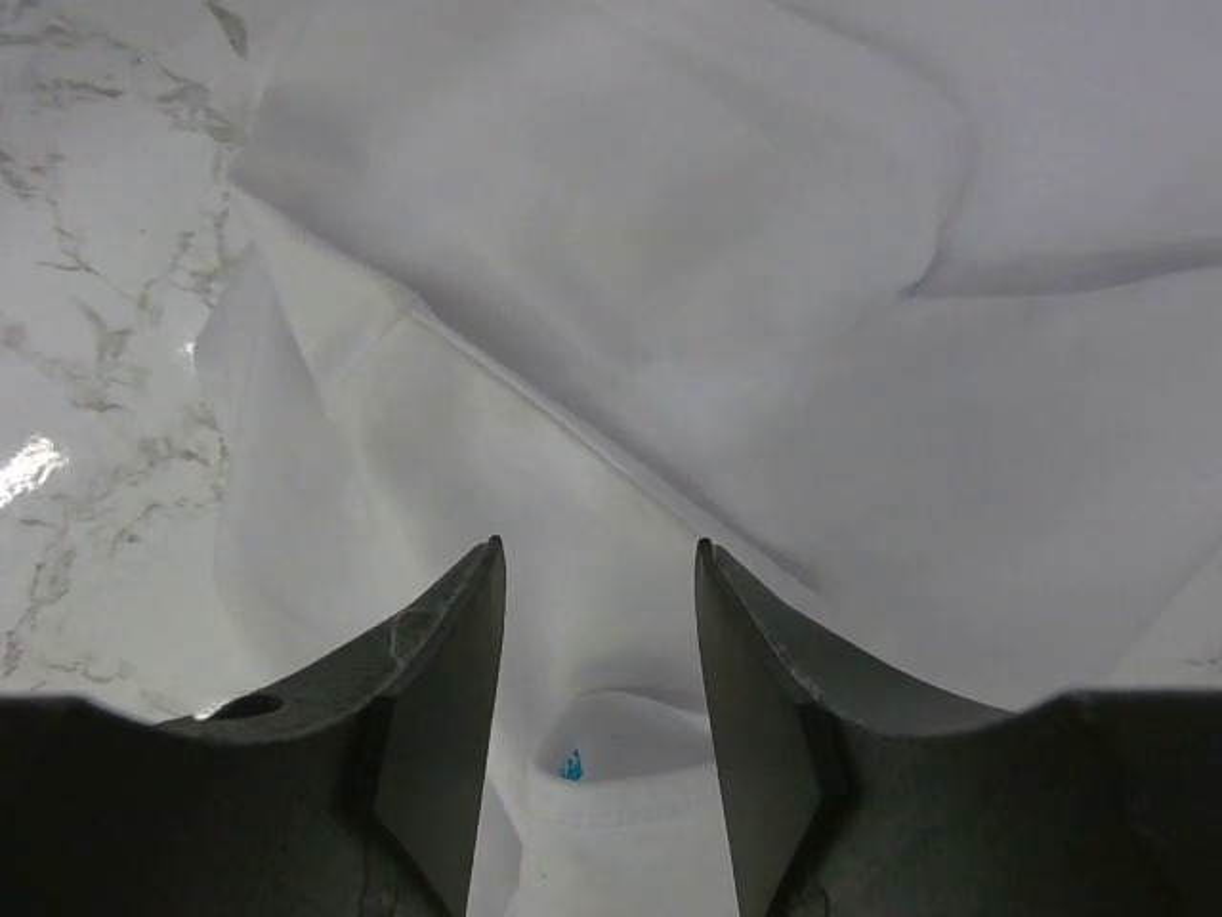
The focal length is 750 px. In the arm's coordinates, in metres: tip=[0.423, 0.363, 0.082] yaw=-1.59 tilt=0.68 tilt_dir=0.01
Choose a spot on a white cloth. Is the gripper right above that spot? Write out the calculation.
White cloth: pixel (655, 220)
Where the gripper would land: (604, 507)
Offset right in the picture ~ 0.014 m
Offset up in the picture ~ 0.073 m
Picture right, in the arm's axes = (cos(yaw), sin(yaw)) = (cos(-1.59), sin(-1.59)) = (-0.019, -1.000)
Picture up, in the arm's axes = (-sin(yaw), cos(yaw)) = (1.000, -0.019)
Move = offset right * picture right + offset up * picture up = 0.014 * (-0.019, -1.000) + 0.073 * (1.000, -0.019) = (0.073, -0.015) m
Goal = tip + move = (0.423, 0.363) + (0.073, -0.015) = (0.496, 0.348) m
Length of the move = sqrt(0.073**2 + (-0.015)**2) = 0.075 m
Lined up (within 0.02 m)? 0.075 >= 0.02, so no
